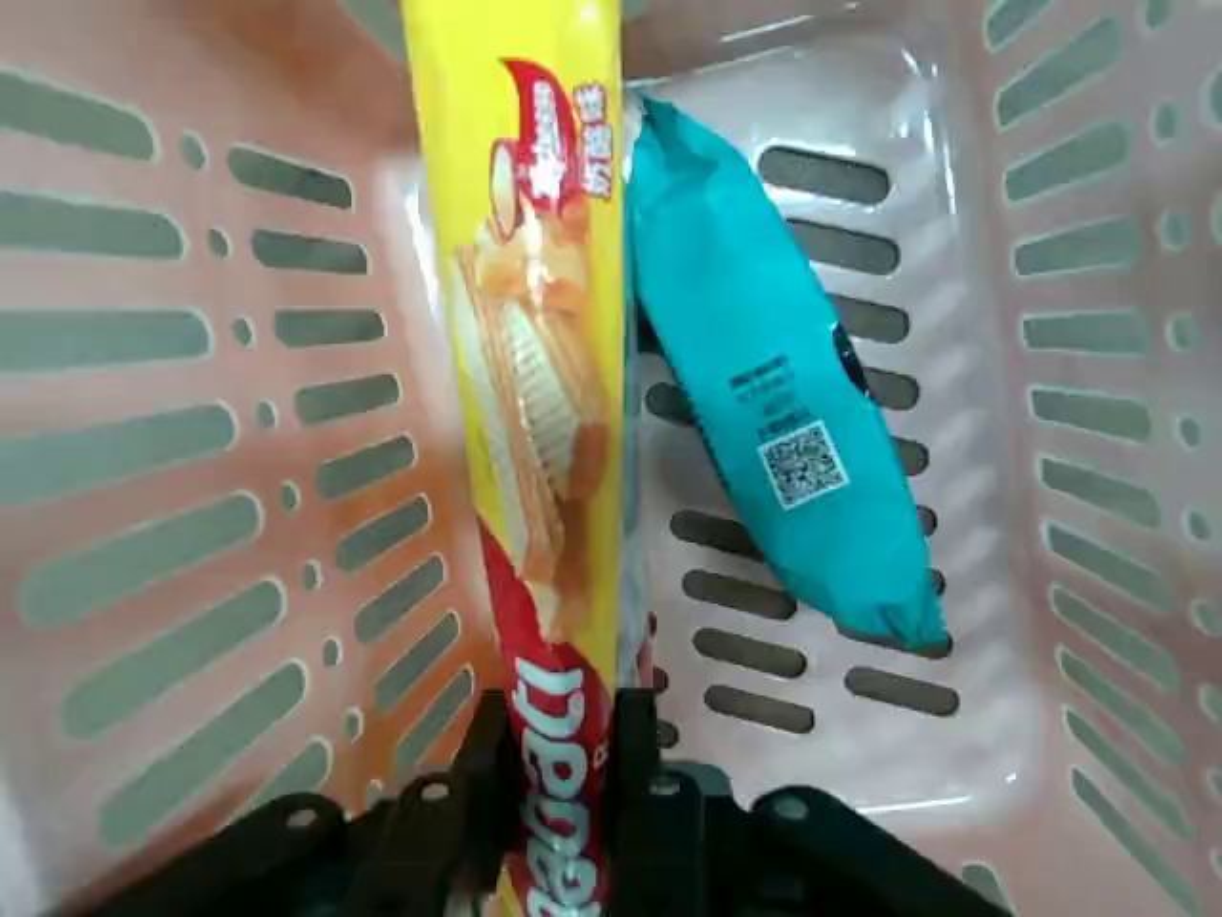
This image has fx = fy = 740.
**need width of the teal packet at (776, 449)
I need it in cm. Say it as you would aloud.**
Four centimetres.

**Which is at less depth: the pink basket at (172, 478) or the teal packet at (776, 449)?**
The pink basket.

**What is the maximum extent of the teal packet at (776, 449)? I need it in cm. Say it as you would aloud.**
Twelve centimetres.

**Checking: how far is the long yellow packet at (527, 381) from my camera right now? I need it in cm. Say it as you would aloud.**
Ten centimetres.

